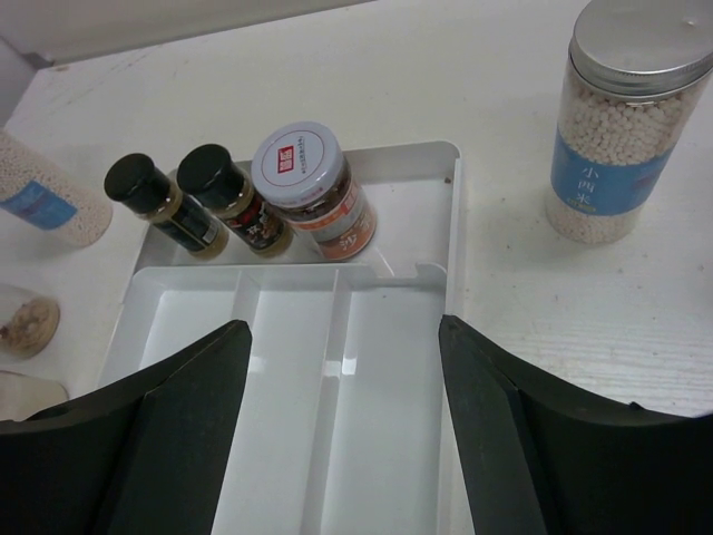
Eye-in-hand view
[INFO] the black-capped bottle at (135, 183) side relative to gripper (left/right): left
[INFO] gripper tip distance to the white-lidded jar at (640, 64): 6.3 inches
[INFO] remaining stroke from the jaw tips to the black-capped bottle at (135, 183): 6.5 inches
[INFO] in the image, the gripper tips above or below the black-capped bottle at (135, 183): below
